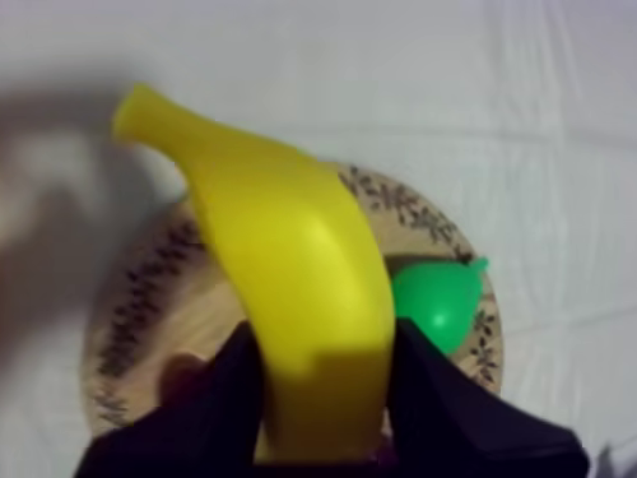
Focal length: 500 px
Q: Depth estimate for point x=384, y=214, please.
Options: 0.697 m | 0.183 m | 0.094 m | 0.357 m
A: 0.357 m
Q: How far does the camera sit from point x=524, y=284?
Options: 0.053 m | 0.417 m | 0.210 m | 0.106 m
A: 0.417 m
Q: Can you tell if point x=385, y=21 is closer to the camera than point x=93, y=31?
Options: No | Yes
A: No
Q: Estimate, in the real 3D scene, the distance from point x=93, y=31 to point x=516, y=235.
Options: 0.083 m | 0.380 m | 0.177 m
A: 0.380 m
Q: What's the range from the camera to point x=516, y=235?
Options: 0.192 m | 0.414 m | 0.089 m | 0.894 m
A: 0.414 m
